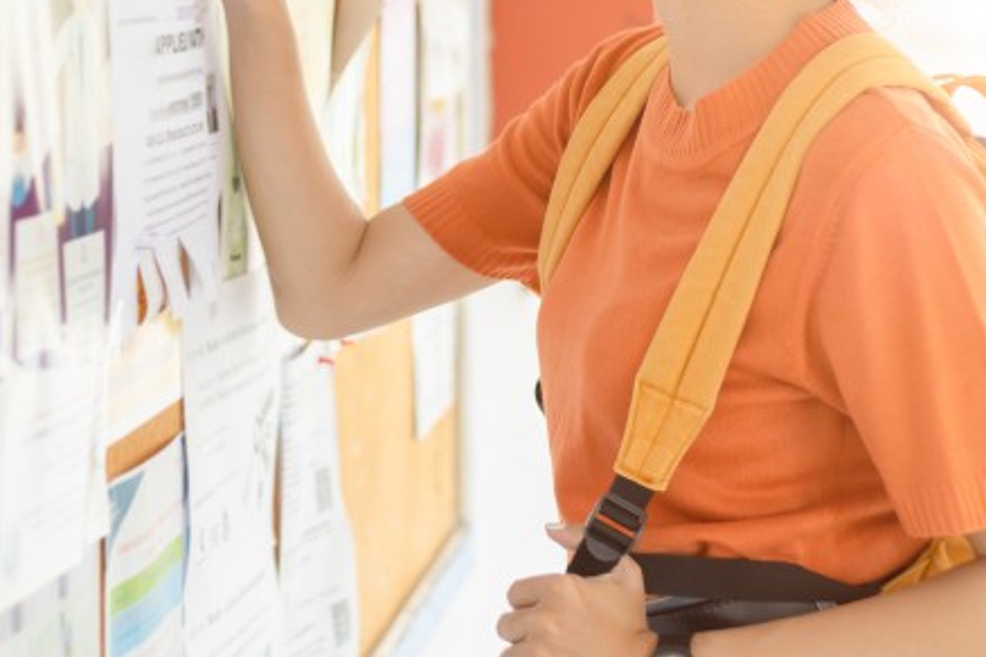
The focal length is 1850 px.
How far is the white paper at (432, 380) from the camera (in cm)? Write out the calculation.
Edges: (429, 311), (429, 433)
Physical size: about 17.8 cm
Size in pixels = 433 - 311 = 122 px
Distance = focal length * physical size / size in pixels = 1850 * 17.8 / 122 = 269.9 cm
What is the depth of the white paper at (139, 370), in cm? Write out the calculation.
Edges: (170, 314), (108, 442)
Physical size: about 11.3 cm
Size in pixels = sqrt((170 - 108)^2 + (442 - 314)^2) = 142 px
Distance = focal length * physical size / size in pixels = 1850 * 11.3 / 142 = 147.2 cm
